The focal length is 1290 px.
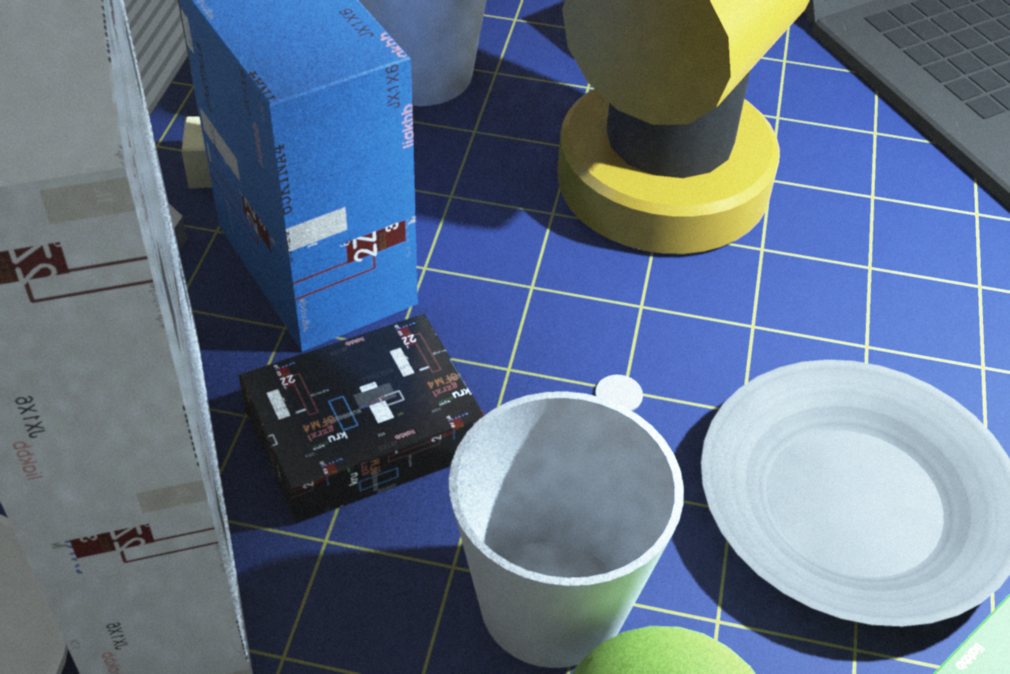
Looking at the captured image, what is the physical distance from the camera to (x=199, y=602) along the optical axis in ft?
1.493

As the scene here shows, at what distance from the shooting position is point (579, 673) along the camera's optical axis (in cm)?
46.3

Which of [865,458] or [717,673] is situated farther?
[865,458]

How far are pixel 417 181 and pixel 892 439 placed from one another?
0.291 metres

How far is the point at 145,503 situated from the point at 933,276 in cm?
44.7

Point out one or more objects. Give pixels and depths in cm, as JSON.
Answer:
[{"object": "coin", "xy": [620, 391], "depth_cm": 62.2}]

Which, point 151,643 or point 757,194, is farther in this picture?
point 757,194

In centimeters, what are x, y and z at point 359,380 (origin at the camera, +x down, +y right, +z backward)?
(2.0, -6.6, -58.8)

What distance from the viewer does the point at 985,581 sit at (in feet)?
1.774

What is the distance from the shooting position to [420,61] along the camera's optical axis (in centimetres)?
73.5

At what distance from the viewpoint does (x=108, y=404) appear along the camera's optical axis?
367mm

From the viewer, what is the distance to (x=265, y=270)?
25.05 inches

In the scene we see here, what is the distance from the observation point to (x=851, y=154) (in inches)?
29.43

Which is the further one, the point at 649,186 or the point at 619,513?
the point at 649,186

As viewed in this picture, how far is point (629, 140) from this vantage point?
2.203ft

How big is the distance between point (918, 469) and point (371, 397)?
0.831 ft

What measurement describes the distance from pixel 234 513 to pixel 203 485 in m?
0.170

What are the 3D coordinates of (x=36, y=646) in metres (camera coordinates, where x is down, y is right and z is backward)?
(0.123, -0.187, -0.515)
